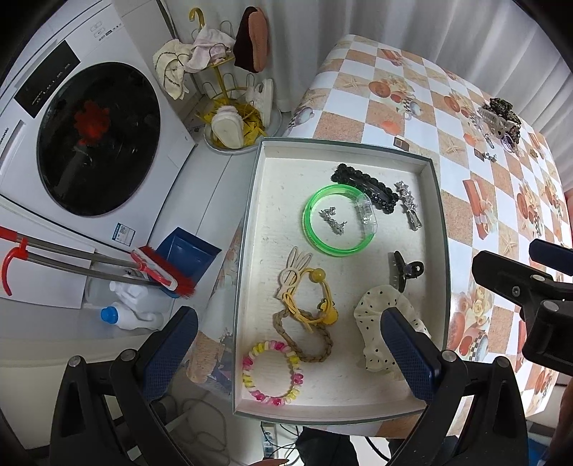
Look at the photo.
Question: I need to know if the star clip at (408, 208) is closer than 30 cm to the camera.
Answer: yes

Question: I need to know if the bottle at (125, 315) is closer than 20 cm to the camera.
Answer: no

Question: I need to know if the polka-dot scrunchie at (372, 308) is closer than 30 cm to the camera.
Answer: yes

